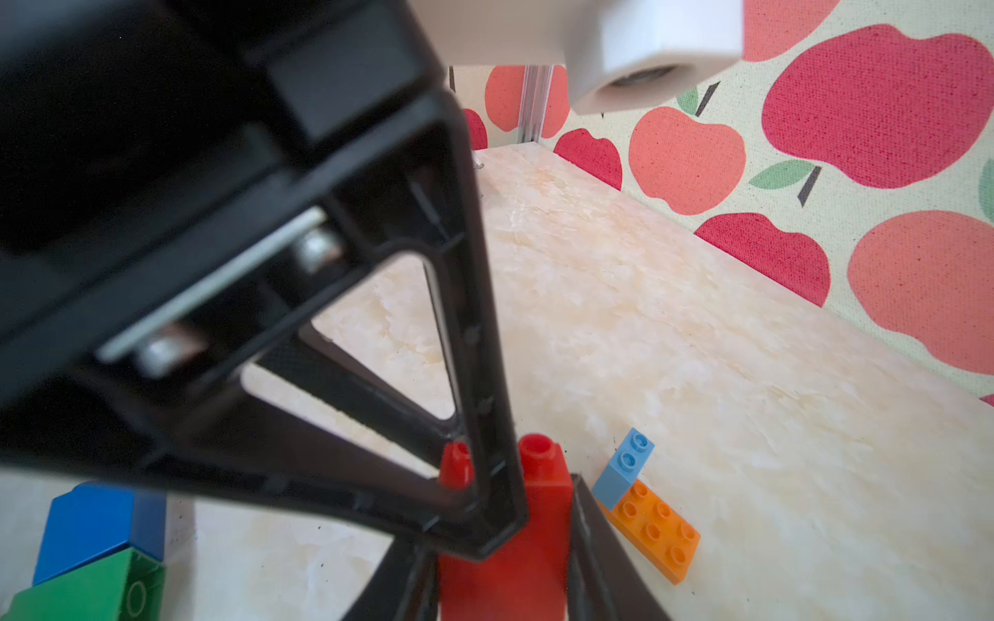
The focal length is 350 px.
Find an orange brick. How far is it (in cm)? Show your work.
Location: (650, 525)
Endpoints: (636, 547), (673, 510)
Size in the image = sqrt((673 - 636)^2 + (547 - 510)^2) = 52 px
Actual size: about 3.2 cm
Distance = focal length * actual size / size in the image = 350 * 3.2 / 52 = 21.5 cm
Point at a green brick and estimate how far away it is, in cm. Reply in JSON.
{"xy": [112, 589], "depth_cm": 15.1}
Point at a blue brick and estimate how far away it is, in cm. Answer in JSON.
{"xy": [619, 475], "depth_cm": 20.3}
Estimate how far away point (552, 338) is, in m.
0.339
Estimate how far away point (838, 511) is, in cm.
25.2
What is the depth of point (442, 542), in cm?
6.9
